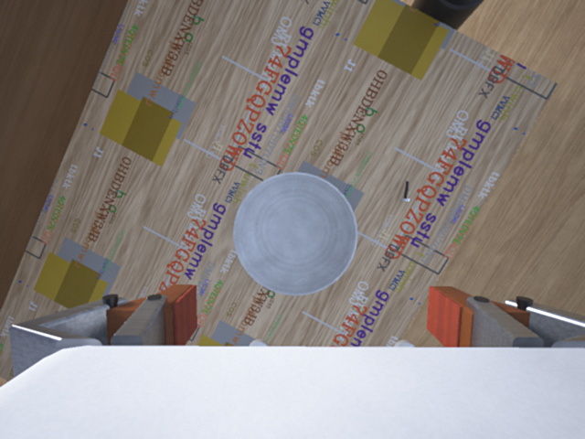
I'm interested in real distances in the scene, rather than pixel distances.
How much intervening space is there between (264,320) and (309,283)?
0.389ft

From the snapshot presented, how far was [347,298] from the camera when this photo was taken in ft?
1.448

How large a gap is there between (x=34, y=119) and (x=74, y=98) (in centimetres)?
8.4

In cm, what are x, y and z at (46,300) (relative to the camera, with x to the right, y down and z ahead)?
(-44.6, 14.7, 47.3)

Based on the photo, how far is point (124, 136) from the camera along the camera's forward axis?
0.437 metres

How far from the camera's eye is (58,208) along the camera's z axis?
456mm

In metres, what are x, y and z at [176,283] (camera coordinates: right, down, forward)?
(-0.202, 0.111, 0.456)

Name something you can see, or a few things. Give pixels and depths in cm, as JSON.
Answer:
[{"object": "bolt", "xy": [406, 192], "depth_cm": 41.1}, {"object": "bowl", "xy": [295, 233], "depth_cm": 43.2}]

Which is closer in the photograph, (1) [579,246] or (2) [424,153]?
(2) [424,153]

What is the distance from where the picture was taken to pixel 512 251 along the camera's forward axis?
49.07 inches

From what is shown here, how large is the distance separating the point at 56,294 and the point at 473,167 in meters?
0.744

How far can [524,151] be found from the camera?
3.943 feet

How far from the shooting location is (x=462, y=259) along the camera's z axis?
1.264 meters

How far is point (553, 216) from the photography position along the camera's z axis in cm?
122.1

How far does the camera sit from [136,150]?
438 millimetres

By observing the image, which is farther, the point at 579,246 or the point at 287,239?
the point at 579,246

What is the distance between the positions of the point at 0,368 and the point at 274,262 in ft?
1.852

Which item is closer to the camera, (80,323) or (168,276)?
(80,323)
